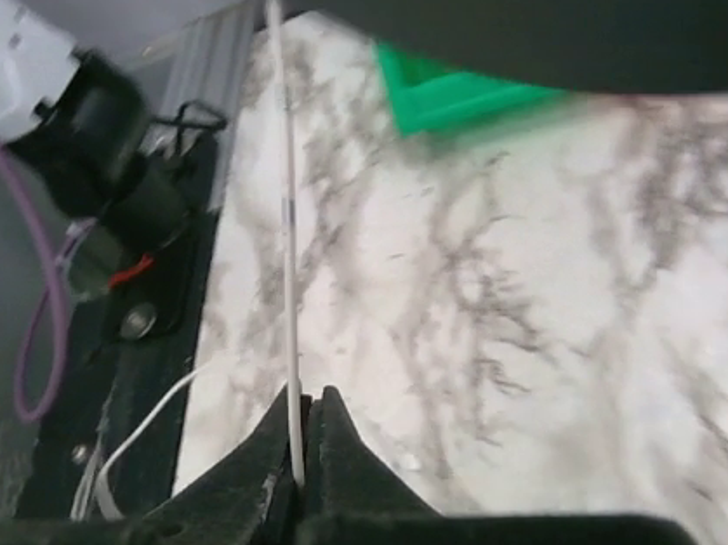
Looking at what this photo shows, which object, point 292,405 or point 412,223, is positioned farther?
point 412,223

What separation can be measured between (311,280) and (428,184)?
3.97 inches

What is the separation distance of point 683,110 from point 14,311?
0.534 meters

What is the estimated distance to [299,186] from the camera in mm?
516

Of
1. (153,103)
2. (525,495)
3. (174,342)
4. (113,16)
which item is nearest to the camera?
(525,495)

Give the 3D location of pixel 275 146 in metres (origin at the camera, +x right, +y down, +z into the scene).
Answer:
(-0.072, -0.101, 0.557)

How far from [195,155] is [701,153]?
0.387 metres

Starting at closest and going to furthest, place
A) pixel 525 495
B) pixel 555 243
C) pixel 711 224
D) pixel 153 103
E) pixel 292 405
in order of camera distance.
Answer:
1. pixel 292 405
2. pixel 525 495
3. pixel 711 224
4. pixel 555 243
5. pixel 153 103

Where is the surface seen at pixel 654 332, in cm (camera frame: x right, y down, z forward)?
(14.5, 3.0, 34.2)

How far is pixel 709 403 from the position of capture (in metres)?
0.312

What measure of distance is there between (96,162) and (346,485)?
402mm

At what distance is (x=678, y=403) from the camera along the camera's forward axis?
31.8 centimetres

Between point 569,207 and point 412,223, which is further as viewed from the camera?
point 412,223

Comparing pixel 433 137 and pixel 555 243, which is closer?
pixel 555 243

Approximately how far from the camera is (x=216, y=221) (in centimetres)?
53.4

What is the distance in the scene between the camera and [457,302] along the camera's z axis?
1.311 ft

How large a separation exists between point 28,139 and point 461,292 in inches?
11.14

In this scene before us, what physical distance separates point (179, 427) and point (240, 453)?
35.1 cm

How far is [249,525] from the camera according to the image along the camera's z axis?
7.4 centimetres

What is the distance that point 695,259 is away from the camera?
1.168 feet

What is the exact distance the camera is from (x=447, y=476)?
342mm

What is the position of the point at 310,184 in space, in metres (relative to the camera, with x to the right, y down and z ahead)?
(-0.041, -0.065, 0.512)

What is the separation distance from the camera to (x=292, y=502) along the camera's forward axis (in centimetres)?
8.4
